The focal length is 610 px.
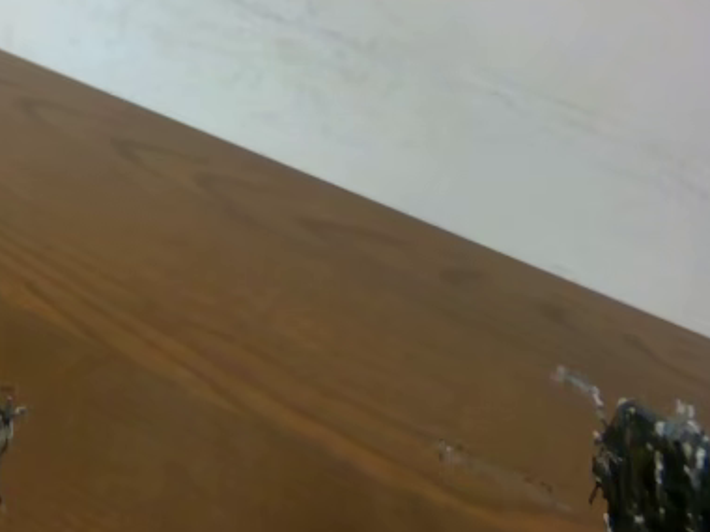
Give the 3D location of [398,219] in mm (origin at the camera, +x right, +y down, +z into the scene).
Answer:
(42, -47, 615)

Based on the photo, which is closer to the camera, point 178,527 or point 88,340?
point 178,527

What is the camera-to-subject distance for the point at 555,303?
1.877 feet

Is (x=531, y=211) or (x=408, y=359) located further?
(x=531, y=211)

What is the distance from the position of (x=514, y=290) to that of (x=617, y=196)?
129 mm

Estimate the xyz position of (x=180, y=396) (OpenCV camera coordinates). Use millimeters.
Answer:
(-97, 72, 327)

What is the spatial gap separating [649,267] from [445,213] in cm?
19.4

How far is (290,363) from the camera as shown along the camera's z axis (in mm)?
382

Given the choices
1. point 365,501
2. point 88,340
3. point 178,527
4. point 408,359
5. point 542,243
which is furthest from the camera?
point 542,243

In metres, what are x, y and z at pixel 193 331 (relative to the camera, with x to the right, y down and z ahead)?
(-0.103, 0.041, 0.375)

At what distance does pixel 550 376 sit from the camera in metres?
0.47

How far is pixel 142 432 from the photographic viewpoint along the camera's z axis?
11.77 inches

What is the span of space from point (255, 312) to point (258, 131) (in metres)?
0.28

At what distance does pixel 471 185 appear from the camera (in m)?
0.61

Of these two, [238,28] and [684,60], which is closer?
[684,60]

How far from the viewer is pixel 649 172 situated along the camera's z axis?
56.8cm

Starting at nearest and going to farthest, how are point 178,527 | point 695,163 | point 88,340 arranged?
point 178,527 < point 88,340 < point 695,163

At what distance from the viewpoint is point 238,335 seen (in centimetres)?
38.6

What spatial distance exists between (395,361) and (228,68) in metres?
0.36

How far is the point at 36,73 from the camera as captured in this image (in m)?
0.63

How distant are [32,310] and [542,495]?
1.034 ft

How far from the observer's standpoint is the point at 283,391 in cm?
35.9

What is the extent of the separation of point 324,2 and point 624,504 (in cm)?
55.1
